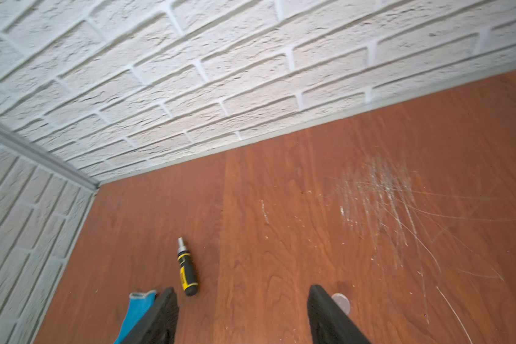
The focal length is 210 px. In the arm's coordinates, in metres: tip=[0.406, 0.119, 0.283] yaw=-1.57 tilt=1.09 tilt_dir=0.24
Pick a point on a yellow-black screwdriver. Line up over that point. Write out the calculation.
Yellow-black screwdriver: at (187, 270)
Spot straight below the gripper: (316, 313)
Gap right in the image ≈ -0.227 m
Gap up in the image ≈ 0.071 m
Image right, in the arm's axes = (cos(yaw), sin(yaw)) = (cos(-1.57), sin(-1.57)) = (0.001, -1.000)
Image up, in the arm's axes = (-sin(yaw), cos(yaw)) = (1.000, 0.001)
Move = gap right · image right + gap up · image up = -0.227 · (0.001, -1.000) + 0.071 · (1.000, 0.001) = (0.071, 0.227) m
Target = tip + move = (0.406, 0.119) + (0.071, 0.227) = (0.477, 0.346) m
Distance to move = √(0.071² + 0.227²) = 0.238 m
Lined up to begin with (within 0.02 m)? 0.238 ≥ 0.02, so no
